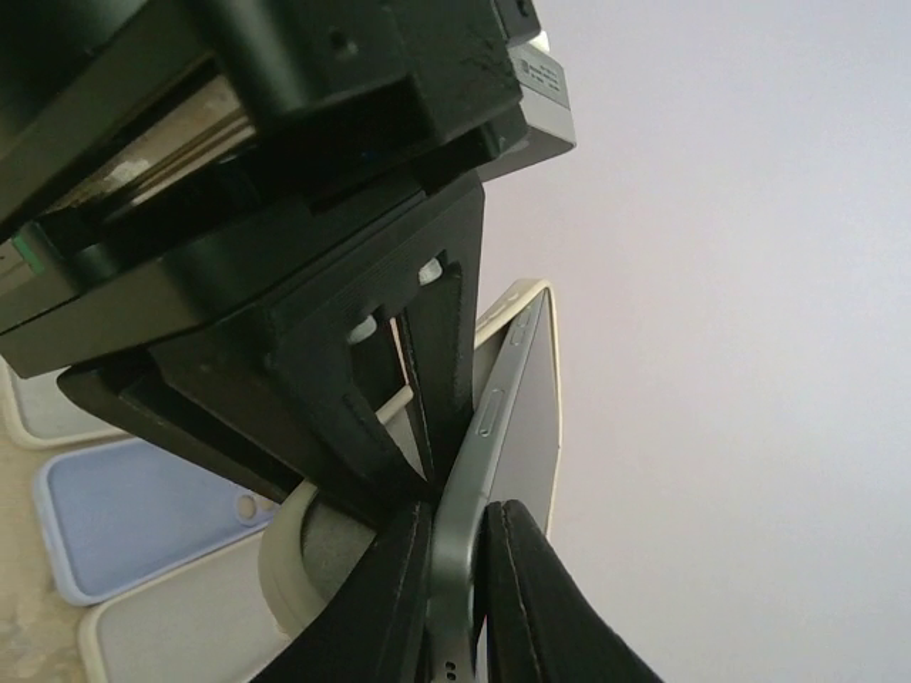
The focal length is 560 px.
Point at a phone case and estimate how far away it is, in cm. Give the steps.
Position in the image: (128, 511)
Edge pixels: (118, 442), (174, 567)
Apparent span = sqrt((174 - 118)^2 + (567 - 442)^2) = 137 px
Real span ≈ 7.6 cm
Depth = focal length * real span / apparent span = 560 * 7.6 / 137 = 31.1 cm
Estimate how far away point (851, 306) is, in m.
0.437
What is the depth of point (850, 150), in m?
0.436
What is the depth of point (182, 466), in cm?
33.7
